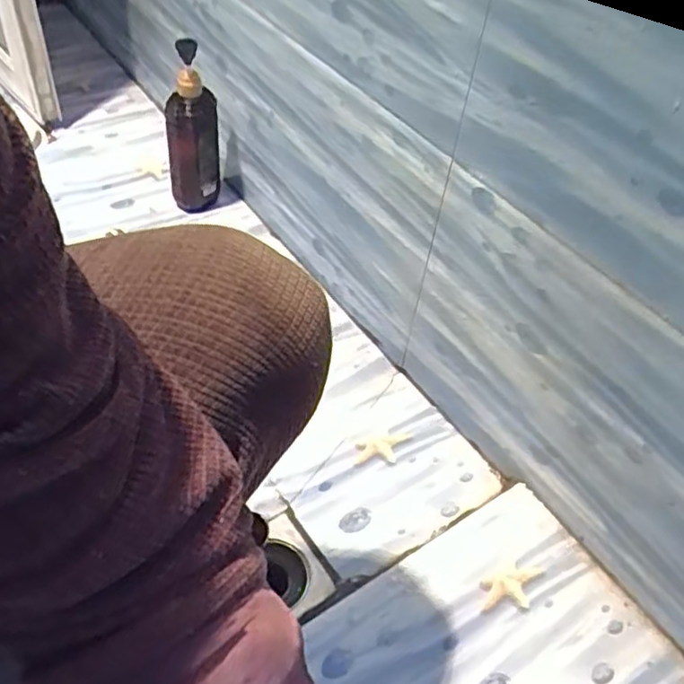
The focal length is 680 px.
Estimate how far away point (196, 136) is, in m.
0.890
